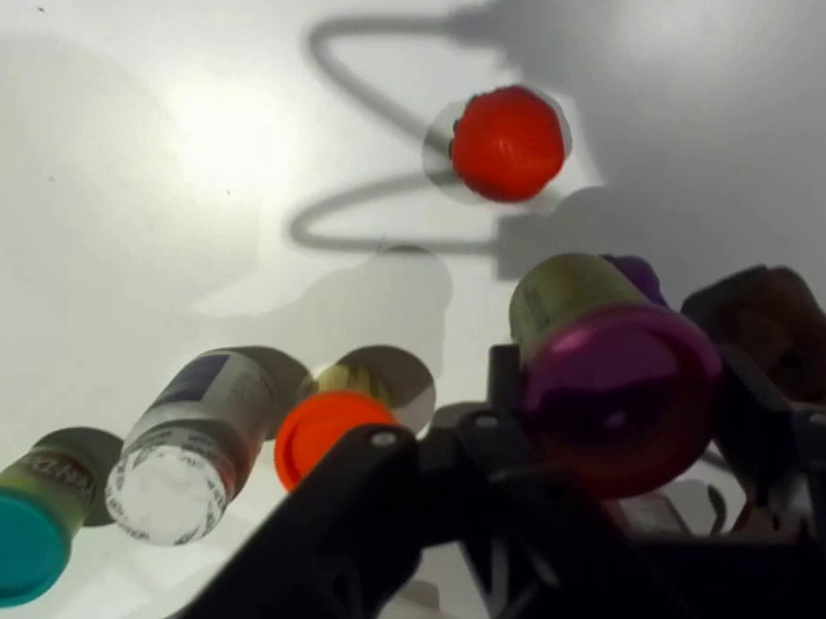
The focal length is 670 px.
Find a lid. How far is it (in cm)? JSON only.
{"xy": [624, 400], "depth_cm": 14.9}
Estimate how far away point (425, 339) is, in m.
0.312
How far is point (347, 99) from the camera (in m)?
0.278
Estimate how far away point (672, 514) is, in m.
0.345
